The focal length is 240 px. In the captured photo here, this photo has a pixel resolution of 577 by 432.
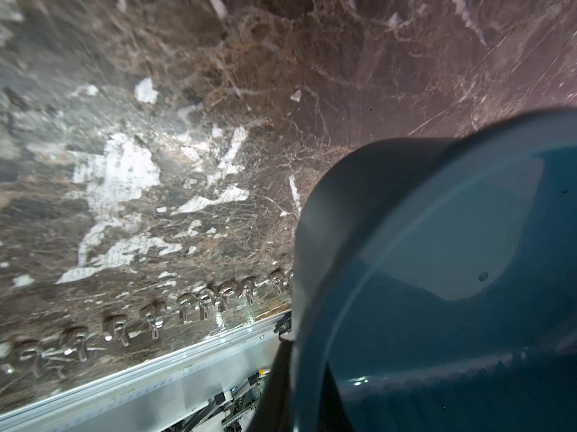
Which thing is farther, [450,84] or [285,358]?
[450,84]

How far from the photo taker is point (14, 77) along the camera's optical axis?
0.080 m

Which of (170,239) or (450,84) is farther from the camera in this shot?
(450,84)

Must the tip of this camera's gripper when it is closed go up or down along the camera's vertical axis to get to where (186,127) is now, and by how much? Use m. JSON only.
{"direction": "up", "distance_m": 0.089}

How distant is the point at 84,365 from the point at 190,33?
28.6 cm

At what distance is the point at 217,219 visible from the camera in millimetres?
172

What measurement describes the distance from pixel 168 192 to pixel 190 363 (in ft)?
1.160

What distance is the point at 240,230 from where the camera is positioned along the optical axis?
196mm

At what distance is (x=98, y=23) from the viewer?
0.260 ft

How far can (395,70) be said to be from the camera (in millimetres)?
150

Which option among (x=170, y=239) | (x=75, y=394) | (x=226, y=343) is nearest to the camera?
(x=170, y=239)

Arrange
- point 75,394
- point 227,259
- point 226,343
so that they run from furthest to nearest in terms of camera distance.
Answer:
point 226,343 → point 75,394 → point 227,259

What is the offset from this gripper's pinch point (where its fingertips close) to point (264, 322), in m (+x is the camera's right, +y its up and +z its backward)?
(-0.047, -0.127, -0.340)

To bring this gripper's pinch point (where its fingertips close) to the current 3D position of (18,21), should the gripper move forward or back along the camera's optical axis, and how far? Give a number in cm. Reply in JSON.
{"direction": "back", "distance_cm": 2.3}

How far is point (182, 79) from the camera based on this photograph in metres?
0.100

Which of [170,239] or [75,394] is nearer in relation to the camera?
[170,239]

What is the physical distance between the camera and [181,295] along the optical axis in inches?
8.93

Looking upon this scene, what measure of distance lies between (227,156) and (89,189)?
0.213 feet

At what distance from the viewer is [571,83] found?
0.324 meters

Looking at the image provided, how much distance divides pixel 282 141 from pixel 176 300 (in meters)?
0.173

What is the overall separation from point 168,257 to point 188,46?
0.432 ft

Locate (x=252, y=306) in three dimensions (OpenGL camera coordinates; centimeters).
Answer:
(-5.0, -11.8, -34.2)

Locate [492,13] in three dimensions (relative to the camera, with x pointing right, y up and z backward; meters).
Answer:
(0.136, 0.127, -0.154)

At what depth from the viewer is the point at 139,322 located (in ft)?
0.740

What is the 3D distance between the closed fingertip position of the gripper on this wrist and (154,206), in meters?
0.107

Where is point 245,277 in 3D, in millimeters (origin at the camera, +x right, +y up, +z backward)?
(-46, -62, -264)

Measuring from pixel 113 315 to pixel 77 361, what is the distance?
73mm
